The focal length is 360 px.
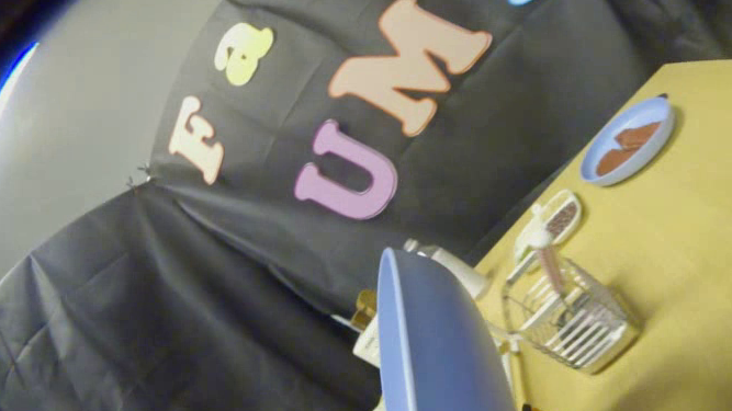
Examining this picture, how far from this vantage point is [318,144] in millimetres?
1105

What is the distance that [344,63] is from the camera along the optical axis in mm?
990

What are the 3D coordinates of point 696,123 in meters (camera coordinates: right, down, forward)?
(0.466, -0.181, 0.363)

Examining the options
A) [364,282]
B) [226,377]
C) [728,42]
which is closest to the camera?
[728,42]

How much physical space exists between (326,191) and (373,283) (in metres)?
0.384

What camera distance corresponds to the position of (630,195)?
0.422 meters

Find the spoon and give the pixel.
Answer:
[543,242]

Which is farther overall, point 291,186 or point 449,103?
point 291,186

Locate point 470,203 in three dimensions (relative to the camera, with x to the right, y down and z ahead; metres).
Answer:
(0.293, -0.010, 0.994)

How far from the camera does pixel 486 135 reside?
90.5 centimetres

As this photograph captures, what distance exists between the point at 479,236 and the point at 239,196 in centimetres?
84.8

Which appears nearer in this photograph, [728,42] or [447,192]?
[728,42]

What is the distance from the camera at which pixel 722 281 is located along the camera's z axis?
0.583 feet

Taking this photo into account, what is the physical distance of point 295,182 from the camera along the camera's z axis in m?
1.175

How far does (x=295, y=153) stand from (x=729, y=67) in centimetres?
114.4

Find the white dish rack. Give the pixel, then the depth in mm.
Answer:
[585, 329], 253 mm

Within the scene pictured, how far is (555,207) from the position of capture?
0.655m

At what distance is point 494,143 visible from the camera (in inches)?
35.57

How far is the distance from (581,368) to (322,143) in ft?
3.249
